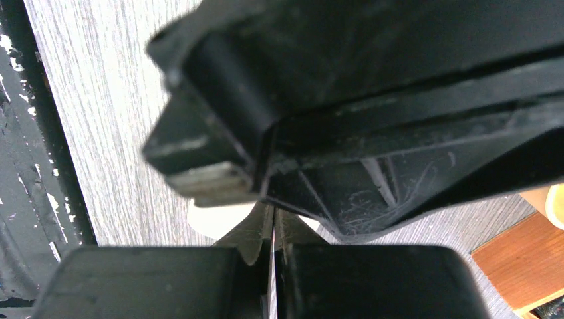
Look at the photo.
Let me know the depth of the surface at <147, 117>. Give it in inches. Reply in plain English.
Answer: Depth: 5.6 inches.
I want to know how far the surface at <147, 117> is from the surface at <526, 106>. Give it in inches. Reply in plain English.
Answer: I'd say 5.7 inches.
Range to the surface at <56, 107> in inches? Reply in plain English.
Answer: Maybe 5.4 inches.
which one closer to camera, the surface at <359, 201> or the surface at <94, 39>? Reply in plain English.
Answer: The surface at <359, 201>, it seems.
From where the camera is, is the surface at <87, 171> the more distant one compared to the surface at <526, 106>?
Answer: yep
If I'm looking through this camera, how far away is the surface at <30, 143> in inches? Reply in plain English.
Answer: That's 5.7 inches.
